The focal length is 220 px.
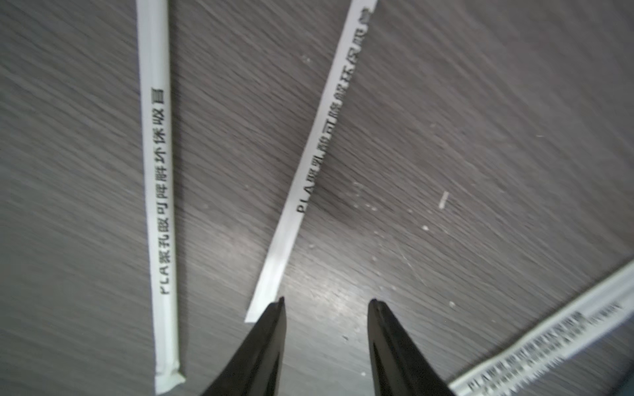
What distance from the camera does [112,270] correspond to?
114mm

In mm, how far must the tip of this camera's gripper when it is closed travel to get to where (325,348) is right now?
62

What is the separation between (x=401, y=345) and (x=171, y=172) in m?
0.12

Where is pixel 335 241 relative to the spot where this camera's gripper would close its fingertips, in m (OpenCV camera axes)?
(0.008, -0.024, 0.030)

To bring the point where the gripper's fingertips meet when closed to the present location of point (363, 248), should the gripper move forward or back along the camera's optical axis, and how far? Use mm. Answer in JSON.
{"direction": "forward", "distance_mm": 33}

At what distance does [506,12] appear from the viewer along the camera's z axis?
11.0 cm

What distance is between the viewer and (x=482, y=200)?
13.1 cm

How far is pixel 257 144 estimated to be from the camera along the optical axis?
110mm

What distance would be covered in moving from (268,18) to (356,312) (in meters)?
0.15

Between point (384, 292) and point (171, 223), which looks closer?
point (171, 223)

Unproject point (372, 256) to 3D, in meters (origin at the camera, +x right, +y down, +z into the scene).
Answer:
(0.030, 0.035, 0.130)

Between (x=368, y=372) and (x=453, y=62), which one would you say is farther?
(x=368, y=372)

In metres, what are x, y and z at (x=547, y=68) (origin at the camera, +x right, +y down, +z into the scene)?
(0.122, -0.062, 0.119)

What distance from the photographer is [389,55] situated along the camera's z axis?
108 millimetres

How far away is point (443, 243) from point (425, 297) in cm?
3.5

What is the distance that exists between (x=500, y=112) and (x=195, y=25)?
0.16 meters

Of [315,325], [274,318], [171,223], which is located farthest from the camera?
[315,325]

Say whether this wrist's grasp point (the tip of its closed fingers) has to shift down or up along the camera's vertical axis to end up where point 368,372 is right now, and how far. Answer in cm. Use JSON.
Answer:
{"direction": "down", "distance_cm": 6.3}

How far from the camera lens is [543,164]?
13.1 centimetres

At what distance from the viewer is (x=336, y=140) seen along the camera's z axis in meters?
0.11

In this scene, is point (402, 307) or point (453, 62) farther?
point (402, 307)

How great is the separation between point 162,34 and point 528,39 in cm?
17.6

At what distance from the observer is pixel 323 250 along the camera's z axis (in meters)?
0.13

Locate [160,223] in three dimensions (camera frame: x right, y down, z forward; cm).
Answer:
(-8.0, 1.5, 11.0)

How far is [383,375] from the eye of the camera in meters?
0.08

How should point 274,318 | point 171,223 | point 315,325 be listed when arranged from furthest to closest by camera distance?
point 315,325 > point 171,223 > point 274,318

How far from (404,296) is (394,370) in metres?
0.08
